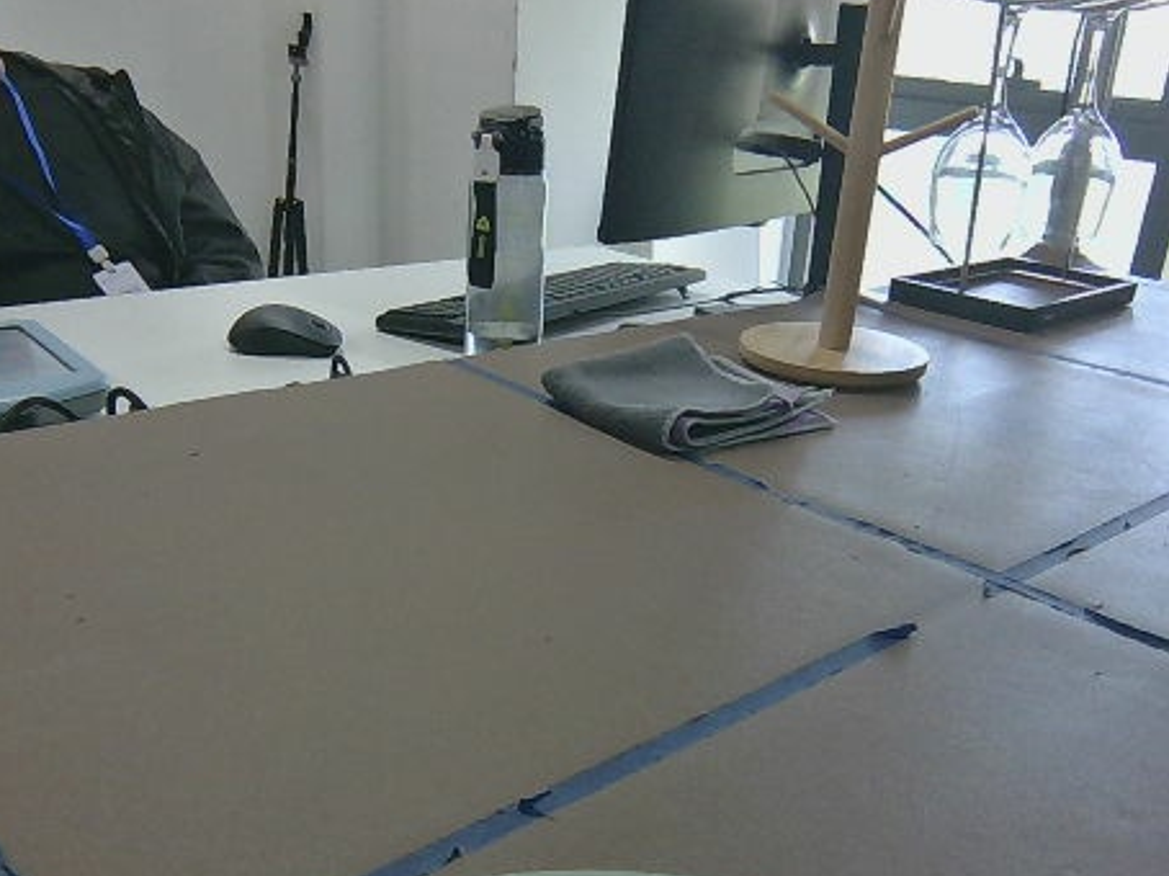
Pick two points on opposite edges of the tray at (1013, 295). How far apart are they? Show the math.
Physical size ≈ 16.8 cm
Edge pixels: (915, 275), (1110, 310)
Size in the image = √((1110 - 915)² + (310 - 275)²) = 198 px
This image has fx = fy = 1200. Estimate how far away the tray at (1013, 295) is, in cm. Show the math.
Depth = focal length · physical size / size in the image = 1200 · 16.8 / 198 = 101.8 cm
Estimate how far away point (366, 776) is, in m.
0.36
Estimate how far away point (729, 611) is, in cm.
47.3
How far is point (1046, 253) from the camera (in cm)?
111.1
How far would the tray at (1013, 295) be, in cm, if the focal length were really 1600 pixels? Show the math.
Depth = focal length · physical size / size in the image = 1600 · 16.8 / 198 = 135.8 cm
